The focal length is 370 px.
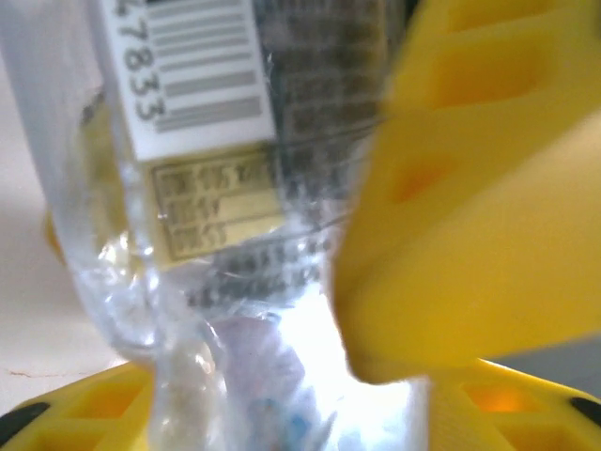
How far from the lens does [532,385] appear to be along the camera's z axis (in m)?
0.07

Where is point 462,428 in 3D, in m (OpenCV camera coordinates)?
(0.026, 0.033, 0.059)

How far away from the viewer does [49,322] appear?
0.31 m

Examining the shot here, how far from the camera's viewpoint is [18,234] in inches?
12.39

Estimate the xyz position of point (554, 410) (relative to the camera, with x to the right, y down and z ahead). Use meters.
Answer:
(0.041, 0.030, 0.060)

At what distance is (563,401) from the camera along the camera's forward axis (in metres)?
0.06

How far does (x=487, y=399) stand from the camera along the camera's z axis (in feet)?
0.23

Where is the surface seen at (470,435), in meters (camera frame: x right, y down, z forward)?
(0.026, 0.032, 0.056)

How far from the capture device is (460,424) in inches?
2.35

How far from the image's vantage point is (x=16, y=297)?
29.6 centimetres

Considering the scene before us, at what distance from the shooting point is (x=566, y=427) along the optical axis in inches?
2.21

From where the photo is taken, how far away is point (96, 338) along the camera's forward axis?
33.1 centimetres
